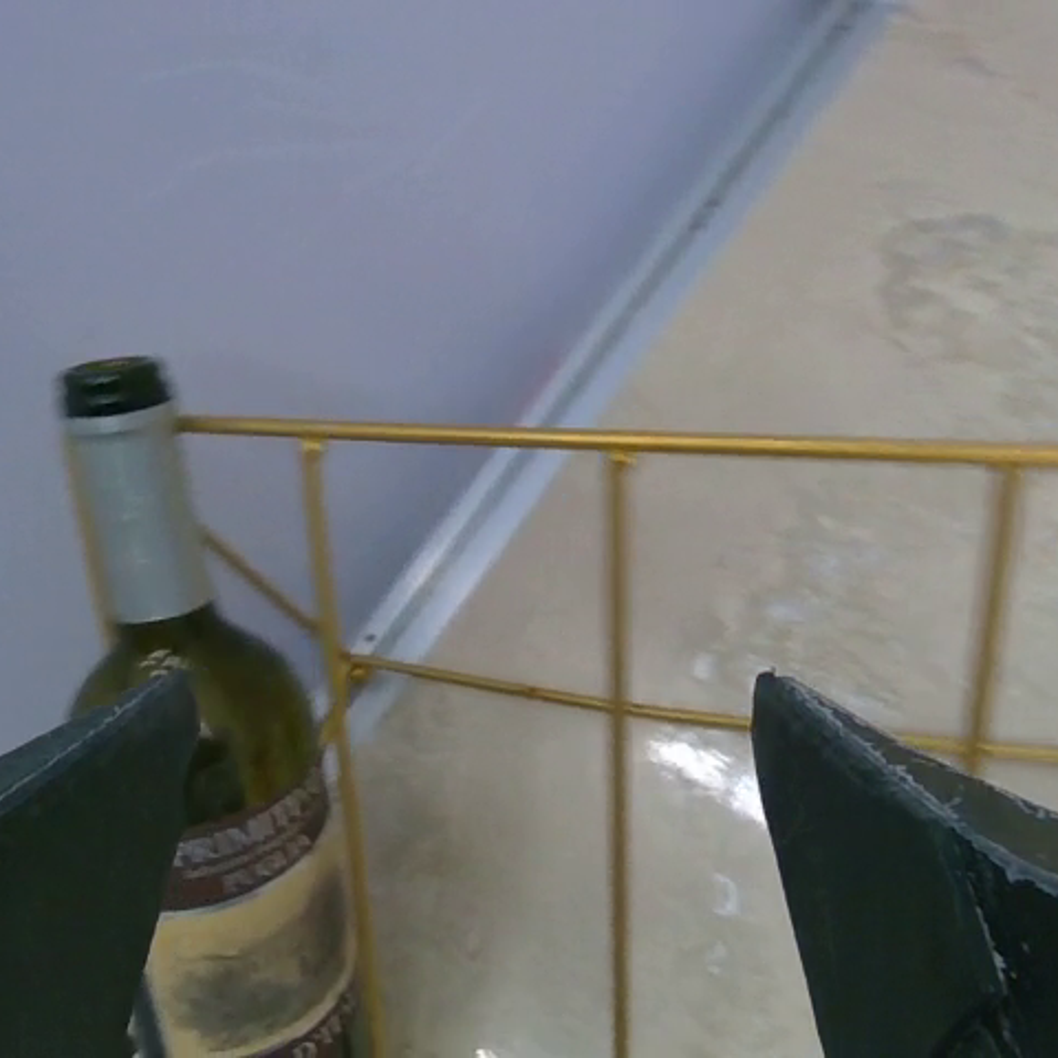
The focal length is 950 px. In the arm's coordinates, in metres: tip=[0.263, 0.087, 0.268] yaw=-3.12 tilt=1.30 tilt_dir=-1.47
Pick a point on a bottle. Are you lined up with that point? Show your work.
Bottle: at (252, 990)
Going straight down, the gripper lands at: (675, 872)
Offset right in the picture ≈ -0.111 m
Offset up in the picture ≈ -0.043 m
Picture right, in the arm's axes = (cos(yaw), sin(yaw)) = (cos(-3.12), sin(-3.12)) = (-1.000, -0.022)
Picture up, in the arm's axes = (-sin(yaw), cos(yaw)) = (0.022, -1.000)
Move = offset right · picture right + offset up · picture up = -0.111 · (-1.000, -0.022) + (-0.043) · (0.022, -1.000) = (0.110, 0.045) m
Goal = tip + move = (0.263, 0.087) + (0.110, 0.045) = (0.373, 0.132) m
Distance to move = √(0.110² + 0.045²) = 0.119 m
Lined up (within 0.02 m)? 0.119 ≥ 0.02, so no
